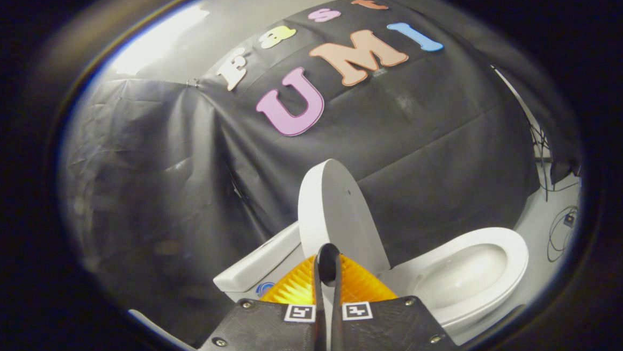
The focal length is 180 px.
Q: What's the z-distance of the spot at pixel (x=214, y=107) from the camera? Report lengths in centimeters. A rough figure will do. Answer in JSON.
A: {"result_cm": 86}
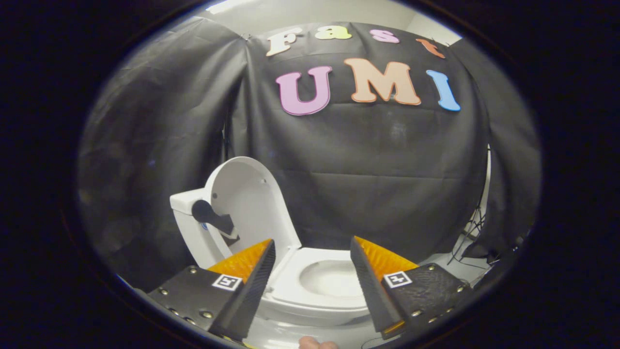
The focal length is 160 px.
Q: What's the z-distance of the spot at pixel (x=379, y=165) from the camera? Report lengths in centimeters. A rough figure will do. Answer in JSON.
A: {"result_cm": 68}
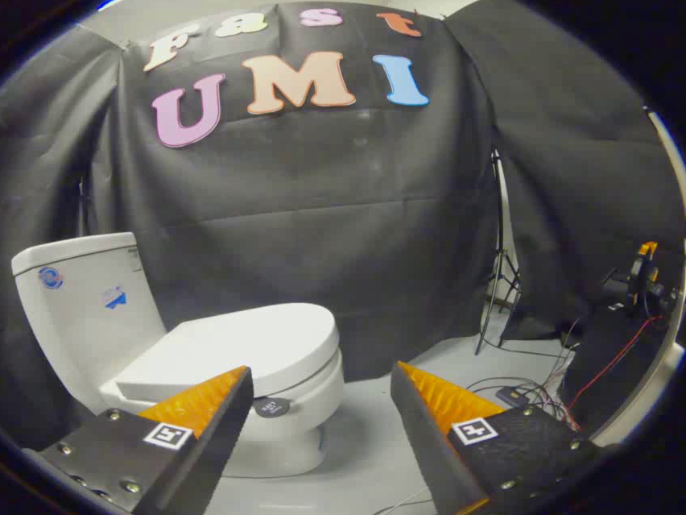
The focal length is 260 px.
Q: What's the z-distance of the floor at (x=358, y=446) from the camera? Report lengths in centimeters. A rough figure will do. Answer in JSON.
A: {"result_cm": 53}
